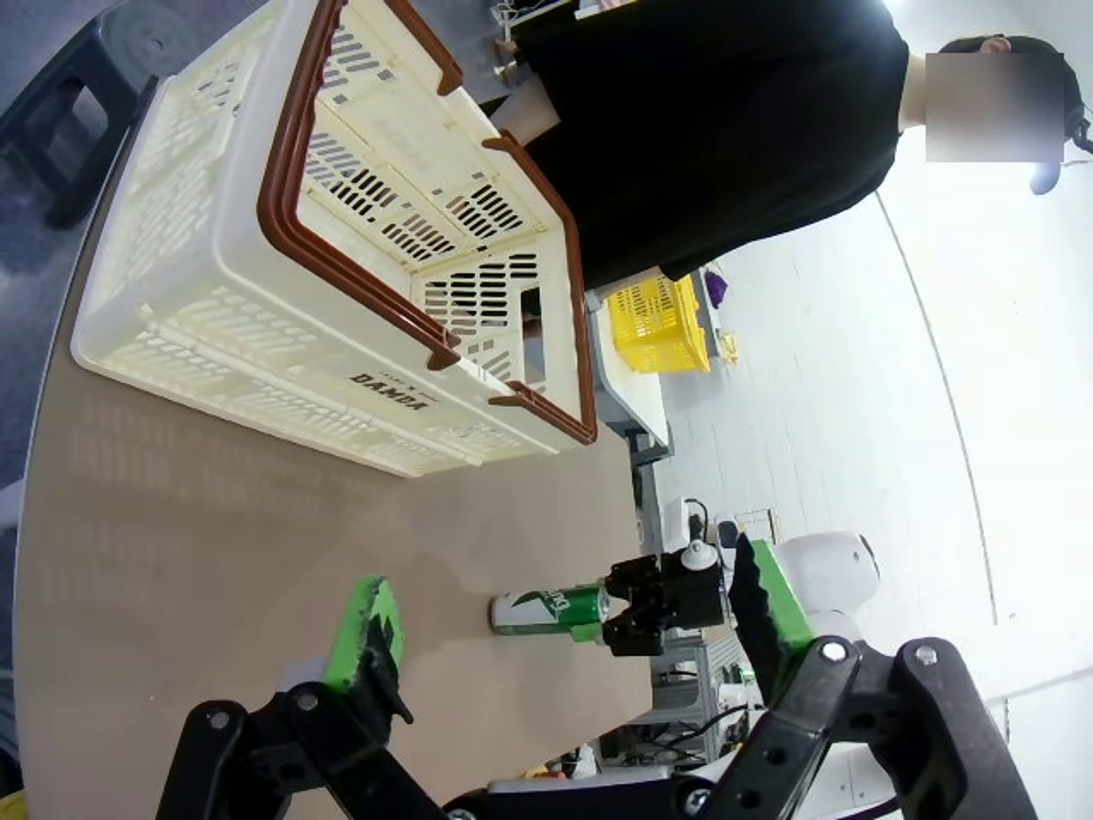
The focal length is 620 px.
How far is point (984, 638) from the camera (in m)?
3.37
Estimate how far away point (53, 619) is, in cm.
26.3
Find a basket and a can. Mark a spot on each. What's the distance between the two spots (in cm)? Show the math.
Basket: pixel (344, 169), depth ≈ 52.0 cm
Can: pixel (540, 610), depth ≈ 69.3 cm
Gap across the image ≈ 48.6 cm
Depth gap = 69.3 - 52.0 = 17.3 cm
Total distance = sqrt(gap across the image^2 + depth gap^2) = sqrt(48.6^2 + 17.3^2) = 51.6 cm
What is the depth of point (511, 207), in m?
0.60
